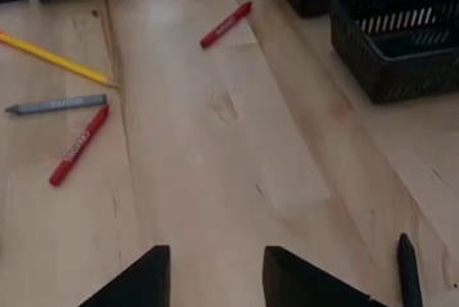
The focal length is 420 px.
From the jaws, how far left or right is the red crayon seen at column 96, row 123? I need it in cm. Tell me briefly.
Looks like 8 centimetres left.

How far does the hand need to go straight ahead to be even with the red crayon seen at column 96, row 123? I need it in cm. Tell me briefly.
About 24 centimetres.

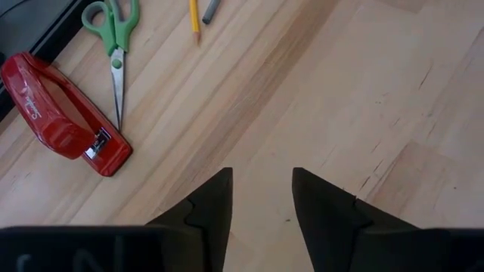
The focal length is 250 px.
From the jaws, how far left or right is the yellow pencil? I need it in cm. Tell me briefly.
Looks like 7 centimetres left.

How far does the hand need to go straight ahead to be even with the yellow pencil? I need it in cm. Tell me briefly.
About 20 centimetres.

